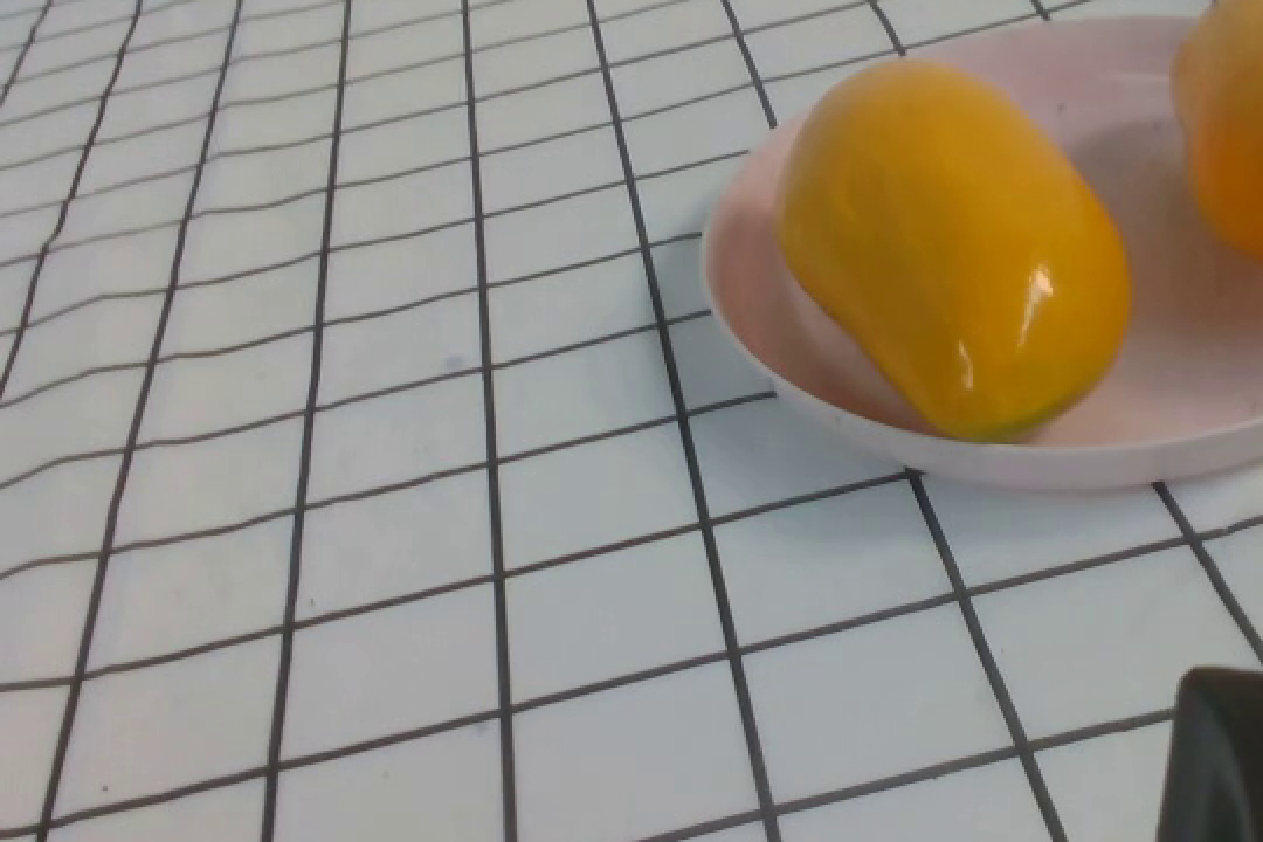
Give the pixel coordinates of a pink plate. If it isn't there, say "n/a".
(1123, 445)
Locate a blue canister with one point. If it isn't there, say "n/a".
n/a
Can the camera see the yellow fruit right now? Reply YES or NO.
YES
